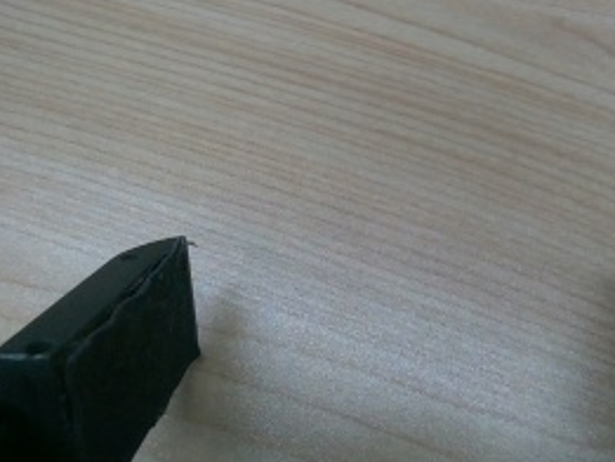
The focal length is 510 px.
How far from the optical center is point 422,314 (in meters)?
0.10

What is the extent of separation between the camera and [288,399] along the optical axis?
3.87 inches

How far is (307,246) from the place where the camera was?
110 mm

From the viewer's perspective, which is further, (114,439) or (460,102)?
(460,102)

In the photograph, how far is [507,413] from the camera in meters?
0.09

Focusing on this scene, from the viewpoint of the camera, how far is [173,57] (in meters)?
0.14

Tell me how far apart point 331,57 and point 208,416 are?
0.09 m

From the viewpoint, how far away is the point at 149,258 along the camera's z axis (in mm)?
82

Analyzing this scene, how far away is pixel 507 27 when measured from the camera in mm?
126

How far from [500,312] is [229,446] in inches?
2.27

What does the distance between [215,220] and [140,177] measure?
21 millimetres

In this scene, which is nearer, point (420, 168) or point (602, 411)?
point (602, 411)

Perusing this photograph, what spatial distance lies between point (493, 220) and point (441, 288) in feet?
0.06

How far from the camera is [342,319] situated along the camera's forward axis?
103 millimetres

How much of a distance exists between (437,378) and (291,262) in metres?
0.04

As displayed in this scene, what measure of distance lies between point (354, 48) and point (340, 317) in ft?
0.23

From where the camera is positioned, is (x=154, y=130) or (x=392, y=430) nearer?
(x=392, y=430)

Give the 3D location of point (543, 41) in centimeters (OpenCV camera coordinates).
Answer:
(6.0, -4.8, 12.3)

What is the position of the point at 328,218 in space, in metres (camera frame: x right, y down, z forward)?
(0.005, -0.003, 0.112)

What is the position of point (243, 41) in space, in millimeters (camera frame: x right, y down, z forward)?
(-16, -49, 135)

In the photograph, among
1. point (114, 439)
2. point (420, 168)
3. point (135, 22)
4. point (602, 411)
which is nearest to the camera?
point (114, 439)

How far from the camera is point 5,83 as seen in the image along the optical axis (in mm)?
139

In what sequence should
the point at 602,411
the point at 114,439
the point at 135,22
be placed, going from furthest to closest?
1. the point at 135,22
2. the point at 602,411
3. the point at 114,439
